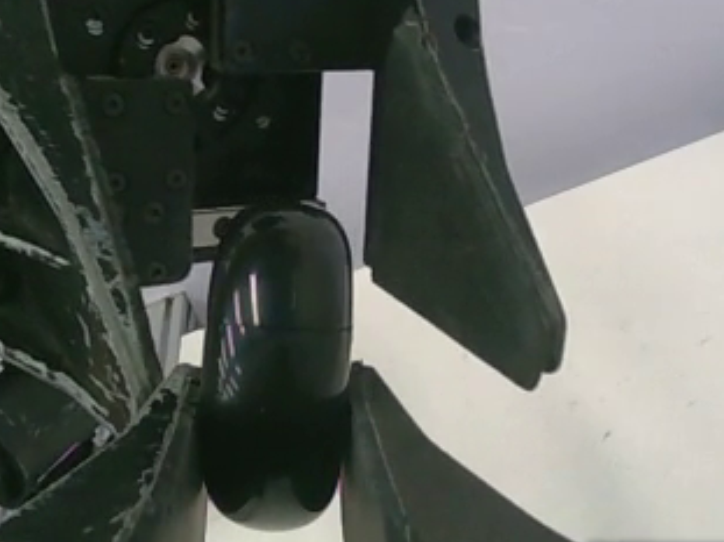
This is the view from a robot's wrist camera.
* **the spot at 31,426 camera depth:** 493 mm.
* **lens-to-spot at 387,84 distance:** 216 mm.
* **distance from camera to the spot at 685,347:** 547 mm.
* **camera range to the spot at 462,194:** 194 mm.
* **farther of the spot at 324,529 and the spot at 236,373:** The spot at 324,529.
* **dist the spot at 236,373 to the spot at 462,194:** 88 mm.
